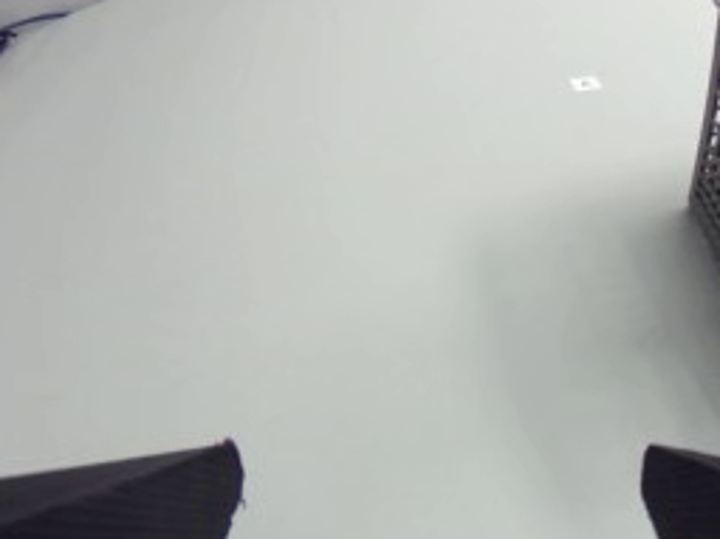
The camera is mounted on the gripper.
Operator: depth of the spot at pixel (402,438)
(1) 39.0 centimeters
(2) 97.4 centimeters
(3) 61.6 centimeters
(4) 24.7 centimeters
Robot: 4
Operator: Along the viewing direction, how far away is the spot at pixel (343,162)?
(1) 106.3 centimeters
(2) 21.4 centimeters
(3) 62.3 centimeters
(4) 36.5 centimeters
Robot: 4
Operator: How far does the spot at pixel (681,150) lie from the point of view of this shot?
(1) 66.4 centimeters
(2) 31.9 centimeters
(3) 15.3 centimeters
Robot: 2
